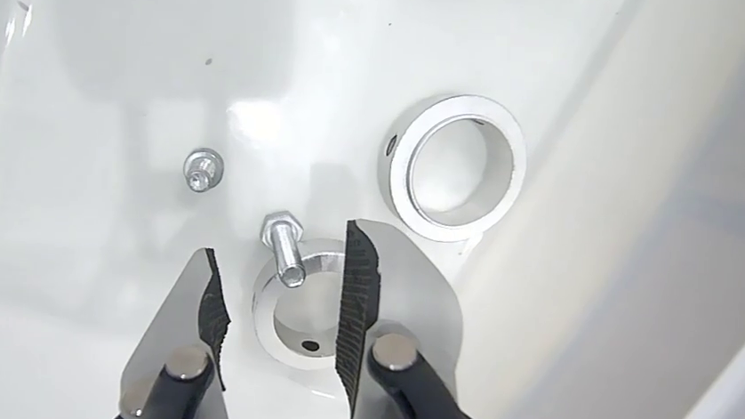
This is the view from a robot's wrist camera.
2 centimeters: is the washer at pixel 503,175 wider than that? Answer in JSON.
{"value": true}
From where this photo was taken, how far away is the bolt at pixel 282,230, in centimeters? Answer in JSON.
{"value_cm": 14.8}
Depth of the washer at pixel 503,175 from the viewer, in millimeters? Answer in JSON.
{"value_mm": 149}
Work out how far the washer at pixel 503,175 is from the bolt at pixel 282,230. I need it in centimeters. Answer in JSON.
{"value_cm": 8.0}
